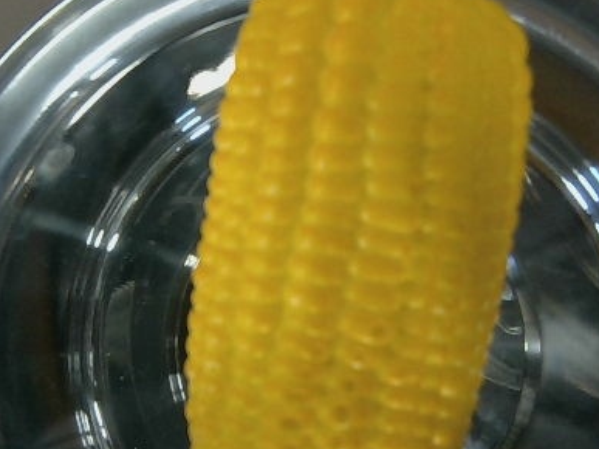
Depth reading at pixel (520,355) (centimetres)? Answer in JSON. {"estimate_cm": 25.7}
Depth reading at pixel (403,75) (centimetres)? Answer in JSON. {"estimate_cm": 11.0}
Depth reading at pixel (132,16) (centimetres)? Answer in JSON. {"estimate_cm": 19.1}
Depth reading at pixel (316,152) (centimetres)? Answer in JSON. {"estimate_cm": 11.1}
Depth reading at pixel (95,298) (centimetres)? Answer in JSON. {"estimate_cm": 25.7}
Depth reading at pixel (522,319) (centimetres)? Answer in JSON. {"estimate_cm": 25.5}
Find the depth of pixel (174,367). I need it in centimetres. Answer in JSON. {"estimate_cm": 27.2}
